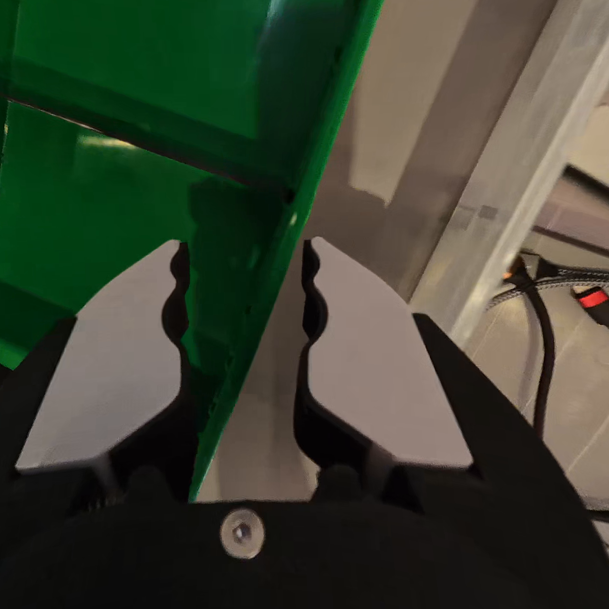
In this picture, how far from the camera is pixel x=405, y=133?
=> 191 mm
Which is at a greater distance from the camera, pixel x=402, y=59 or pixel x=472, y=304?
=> pixel x=402, y=59
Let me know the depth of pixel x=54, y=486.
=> 57 mm
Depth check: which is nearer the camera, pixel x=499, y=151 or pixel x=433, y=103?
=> pixel x=499, y=151
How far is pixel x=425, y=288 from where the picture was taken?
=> 212 mm
